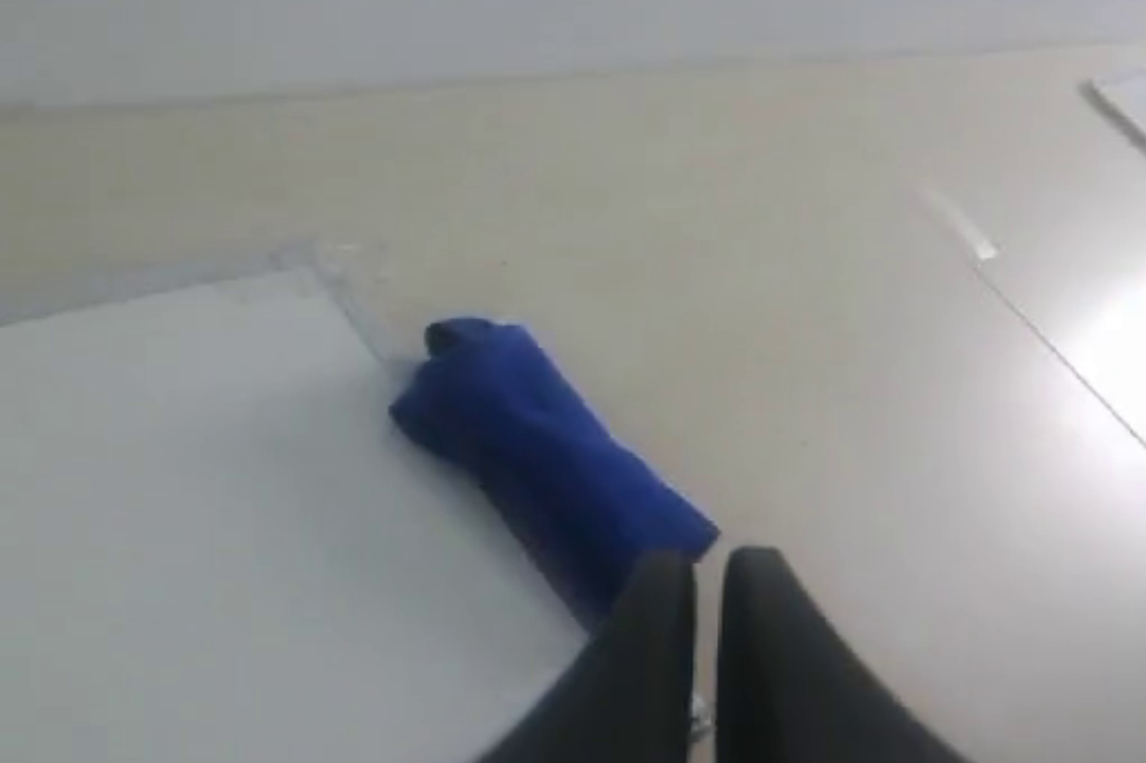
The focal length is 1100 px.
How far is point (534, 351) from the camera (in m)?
0.53
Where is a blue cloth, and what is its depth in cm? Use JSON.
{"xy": [548, 461], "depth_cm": 49.2}
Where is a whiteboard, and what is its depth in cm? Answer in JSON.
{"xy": [180, 571], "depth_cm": 42.2}
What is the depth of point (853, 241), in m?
0.82
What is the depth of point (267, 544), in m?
0.45
